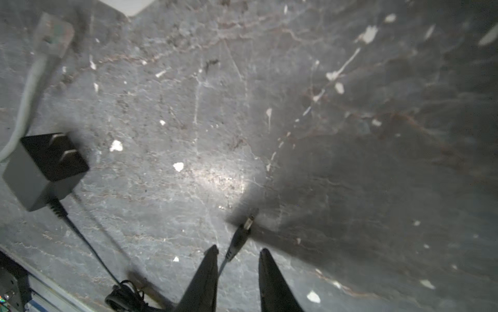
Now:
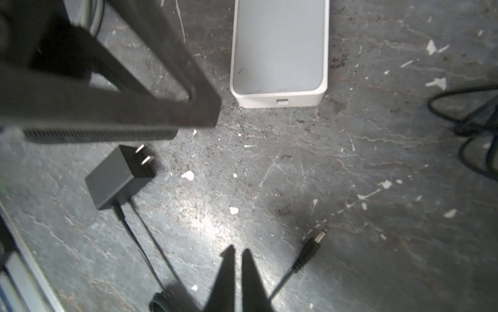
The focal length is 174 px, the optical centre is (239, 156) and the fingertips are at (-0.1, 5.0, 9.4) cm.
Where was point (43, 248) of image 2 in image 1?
[44, 265]
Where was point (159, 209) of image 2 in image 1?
[109, 195]
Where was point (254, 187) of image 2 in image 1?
[189, 127]
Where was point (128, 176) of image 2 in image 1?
[43, 181]
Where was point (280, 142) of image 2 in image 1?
[197, 46]
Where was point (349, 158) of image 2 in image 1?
[300, 19]
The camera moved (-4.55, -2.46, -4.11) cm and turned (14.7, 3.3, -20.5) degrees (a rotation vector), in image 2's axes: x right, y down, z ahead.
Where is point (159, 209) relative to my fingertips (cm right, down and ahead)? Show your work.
Same point in image 1: (109, 195)
Lens distortion: small
Corrected for the turn = (109, 195) rotated by (-14.7, -3.3, 20.5) degrees = (70, 190)
Disparity in x = 70 − 159 = -89 px
Pixels from centre = 70 − 239 = -169 px
Depth = (focal length × move right − pixels from centre × move ahead) ÷ disparity = (174 × (-4.55) − (-169) × (-4.11)) ÷ (-89) = (-791.7 − 694.59) ÷ (-89) = -1486.29 ÷ (-89) = 16.7 cm
Right of the camera ≈ -7.7 cm
Down from the camera ≈ 4.7 cm
From the fingertips = (right, down, depth) − fingertips = (-7.7, 4.7, 16.7) − (-0.1, 5.0, 9.4) = (-7.6, -0.3, 7.3) cm
If I closed now, would that point be between the fingertips? no
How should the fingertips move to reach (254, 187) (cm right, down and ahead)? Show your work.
Same point in image 1: (189, 127)
Lens distortion: small
Corrected for the turn = (189, 127) rotated by (-14.7, -3.3, 20.5) degrees = (185, 154)
Disparity in x = 185 − 254 = -69 px
Pixels from centre = 185 − 239 = -54 px
Depth = (focal length × move right − pixels from centre × move ahead) ÷ disparity = (174 × (-4.55) − (-54) × (-4.11)) ÷ (-69) = (-791.7 − 221.94) ÷ (-69) = -1013.64 ÷ (-69) = 14.7 cm
Right of the camera ≈ 1.3 cm
Down from the camera ≈ 2.4 cm
From the fingertips = (right, down, depth) − fingertips = (1.3, 2.4, 14.7) − (-0.1, 5.0, 9.4) = (1.4, -2.6, 5.3) cm
If I closed now, would that point be between the fingertips? no
